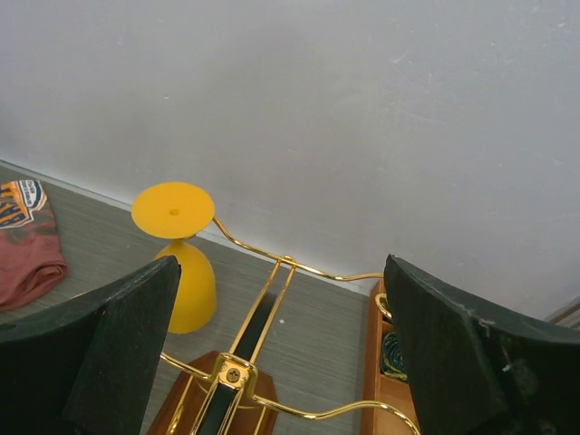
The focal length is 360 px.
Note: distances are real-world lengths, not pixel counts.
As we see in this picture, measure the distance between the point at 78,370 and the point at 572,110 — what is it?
50.4 centimetres

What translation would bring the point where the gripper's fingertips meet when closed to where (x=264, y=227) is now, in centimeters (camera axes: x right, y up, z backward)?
(-3.5, 0.7, -48.0)

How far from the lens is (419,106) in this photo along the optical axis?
1.410 ft

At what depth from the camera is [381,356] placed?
50.6 cm

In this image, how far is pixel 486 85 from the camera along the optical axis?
1.296ft

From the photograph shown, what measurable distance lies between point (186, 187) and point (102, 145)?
1.079 feet

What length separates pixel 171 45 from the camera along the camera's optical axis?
45.7 centimetres

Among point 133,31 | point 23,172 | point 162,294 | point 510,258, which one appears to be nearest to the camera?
point 162,294

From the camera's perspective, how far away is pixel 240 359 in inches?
8.32

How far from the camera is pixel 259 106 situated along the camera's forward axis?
482 mm

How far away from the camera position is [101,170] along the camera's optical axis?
636mm

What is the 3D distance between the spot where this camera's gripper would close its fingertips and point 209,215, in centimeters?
20.2

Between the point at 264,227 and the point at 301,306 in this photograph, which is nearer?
the point at 301,306

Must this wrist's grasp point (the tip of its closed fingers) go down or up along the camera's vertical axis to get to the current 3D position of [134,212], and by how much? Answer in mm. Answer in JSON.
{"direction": "up", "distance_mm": 26}

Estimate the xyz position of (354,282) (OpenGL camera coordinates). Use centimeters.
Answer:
(12.8, -11.1, -65.3)

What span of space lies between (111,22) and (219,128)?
0.621ft

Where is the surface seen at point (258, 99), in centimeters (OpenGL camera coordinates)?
(-3.5, 16.4, -47.5)

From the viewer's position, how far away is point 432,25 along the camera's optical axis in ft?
1.221

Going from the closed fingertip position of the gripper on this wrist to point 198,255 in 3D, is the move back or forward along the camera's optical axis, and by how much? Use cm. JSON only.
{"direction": "forward", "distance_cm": 24.2}

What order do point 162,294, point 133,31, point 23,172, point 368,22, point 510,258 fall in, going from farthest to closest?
1. point 23,172
2. point 510,258
3. point 133,31
4. point 368,22
5. point 162,294

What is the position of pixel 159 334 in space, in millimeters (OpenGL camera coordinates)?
(-45, -41, -127)

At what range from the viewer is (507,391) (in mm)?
67

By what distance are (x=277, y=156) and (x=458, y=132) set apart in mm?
242

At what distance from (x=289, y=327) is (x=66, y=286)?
0.340 meters

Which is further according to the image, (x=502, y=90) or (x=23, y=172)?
(x=23, y=172)

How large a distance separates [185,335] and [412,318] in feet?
1.499

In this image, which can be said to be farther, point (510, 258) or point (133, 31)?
point (510, 258)
